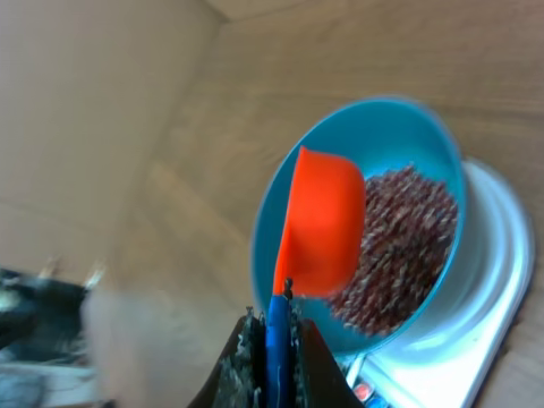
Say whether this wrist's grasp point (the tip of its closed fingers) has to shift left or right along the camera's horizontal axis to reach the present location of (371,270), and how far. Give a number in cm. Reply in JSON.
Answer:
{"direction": "right", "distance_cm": 6.4}

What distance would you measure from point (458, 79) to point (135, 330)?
2.041 feet

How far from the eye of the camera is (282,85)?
0.563 meters

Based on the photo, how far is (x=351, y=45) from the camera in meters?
0.462

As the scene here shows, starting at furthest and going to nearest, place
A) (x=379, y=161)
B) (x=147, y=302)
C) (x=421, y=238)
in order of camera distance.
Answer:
(x=147, y=302) → (x=379, y=161) → (x=421, y=238)

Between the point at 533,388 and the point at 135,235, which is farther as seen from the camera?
the point at 135,235

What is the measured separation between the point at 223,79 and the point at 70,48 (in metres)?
0.328

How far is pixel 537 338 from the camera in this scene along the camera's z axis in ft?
0.692

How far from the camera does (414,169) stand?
26.7 centimetres

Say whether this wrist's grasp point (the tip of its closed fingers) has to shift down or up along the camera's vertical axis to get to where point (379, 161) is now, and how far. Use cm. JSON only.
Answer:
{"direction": "up", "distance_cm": 6.8}

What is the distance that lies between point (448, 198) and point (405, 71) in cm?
19.1

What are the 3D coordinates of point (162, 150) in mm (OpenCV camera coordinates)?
(-265, -131, 906)

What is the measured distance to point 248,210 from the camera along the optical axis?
50.7 centimetres

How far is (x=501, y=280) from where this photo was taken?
0.683ft

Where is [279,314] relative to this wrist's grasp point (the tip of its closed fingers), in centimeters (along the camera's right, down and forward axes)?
(-0.2, -0.9, -0.9)

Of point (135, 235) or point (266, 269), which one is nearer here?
point (266, 269)

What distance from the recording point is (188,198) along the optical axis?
2.229 feet

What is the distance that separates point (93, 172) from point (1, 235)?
0.237 metres

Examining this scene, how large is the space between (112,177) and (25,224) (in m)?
0.216

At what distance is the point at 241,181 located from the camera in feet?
1.813

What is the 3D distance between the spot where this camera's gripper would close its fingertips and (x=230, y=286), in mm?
393

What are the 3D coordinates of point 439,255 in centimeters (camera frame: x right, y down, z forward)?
(10.4, 3.2, 22.5)

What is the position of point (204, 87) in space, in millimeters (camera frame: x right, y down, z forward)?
(-152, -263, 838)

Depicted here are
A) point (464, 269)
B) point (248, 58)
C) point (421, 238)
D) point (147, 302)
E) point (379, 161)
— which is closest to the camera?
point (464, 269)

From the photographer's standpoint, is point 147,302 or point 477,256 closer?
point 477,256

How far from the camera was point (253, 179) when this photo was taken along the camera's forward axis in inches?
20.83

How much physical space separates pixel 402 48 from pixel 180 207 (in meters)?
0.468
